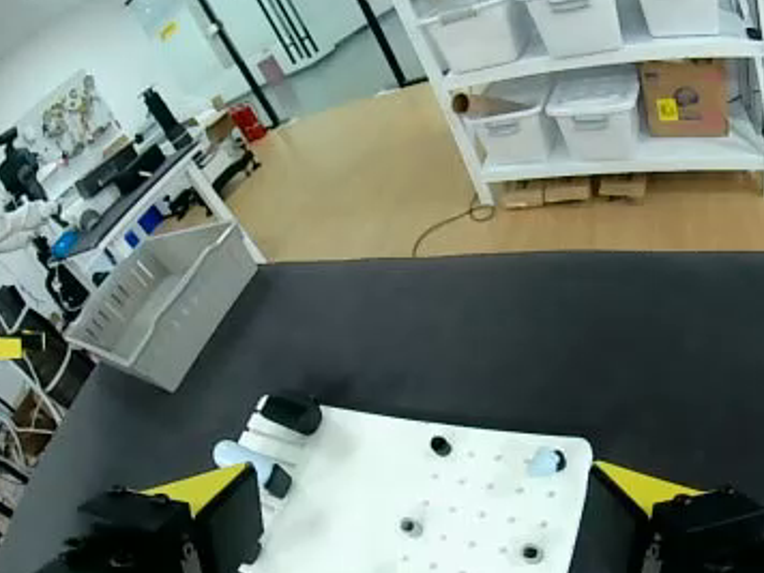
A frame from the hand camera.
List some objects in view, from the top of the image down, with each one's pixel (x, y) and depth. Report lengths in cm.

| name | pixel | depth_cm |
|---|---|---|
| white metal shelf | [730, 41] | 95.1 |
| cardboard box | [689, 97] | 125.9 |
| white plastic storage bin | [595, 112] | 132.0 |
| white plastic storage bin | [522, 136] | 153.6 |
| cardboard box | [621, 185] | 153.9 |
| cardboard box | [574, 187] | 164.5 |
| cardboard box | [516, 196] | 176.0 |
| white plastic storage bin | [151, 320] | 64.9 |

